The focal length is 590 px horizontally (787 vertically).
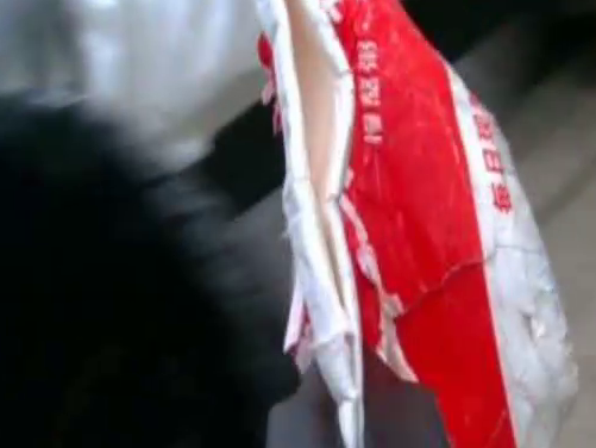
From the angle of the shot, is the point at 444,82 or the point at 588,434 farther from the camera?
the point at 588,434

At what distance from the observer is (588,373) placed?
633 mm

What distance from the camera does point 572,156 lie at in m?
1.02

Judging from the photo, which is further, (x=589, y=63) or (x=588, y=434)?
(x=589, y=63)

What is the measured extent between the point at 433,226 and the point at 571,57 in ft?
4.71

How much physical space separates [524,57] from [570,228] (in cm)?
49.7

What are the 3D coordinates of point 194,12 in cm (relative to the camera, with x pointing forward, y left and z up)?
(66.8, 11.4, 17.5)

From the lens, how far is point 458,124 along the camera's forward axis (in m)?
0.14

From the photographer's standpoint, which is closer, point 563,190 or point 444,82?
point 444,82

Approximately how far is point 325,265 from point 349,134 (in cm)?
2.4

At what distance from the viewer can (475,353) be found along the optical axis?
13.5 centimetres

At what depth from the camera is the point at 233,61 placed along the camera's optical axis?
27.88 inches

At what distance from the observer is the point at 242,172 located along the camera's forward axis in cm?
78.6

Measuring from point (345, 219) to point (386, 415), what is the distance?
0.03 m

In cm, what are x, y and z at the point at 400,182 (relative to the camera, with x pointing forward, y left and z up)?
(13.5, -2.4, 0.7)

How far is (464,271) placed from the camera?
0.14 meters

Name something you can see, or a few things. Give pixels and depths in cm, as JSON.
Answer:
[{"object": "packet", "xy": [388, 217], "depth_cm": 13.4}]

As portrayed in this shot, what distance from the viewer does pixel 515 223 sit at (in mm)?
146
